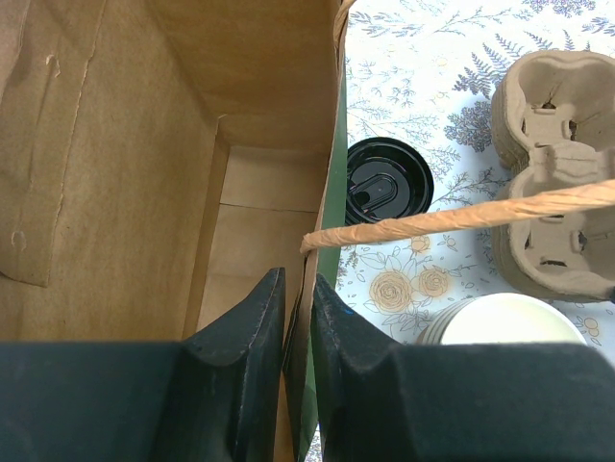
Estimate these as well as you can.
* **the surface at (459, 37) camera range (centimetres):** 42.2
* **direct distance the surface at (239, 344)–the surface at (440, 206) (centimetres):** 33.7
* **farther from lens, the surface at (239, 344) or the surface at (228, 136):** surface at (228, 136)
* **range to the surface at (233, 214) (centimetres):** 36.2
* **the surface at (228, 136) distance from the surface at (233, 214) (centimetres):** 7.3
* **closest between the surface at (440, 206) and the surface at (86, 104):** surface at (86, 104)
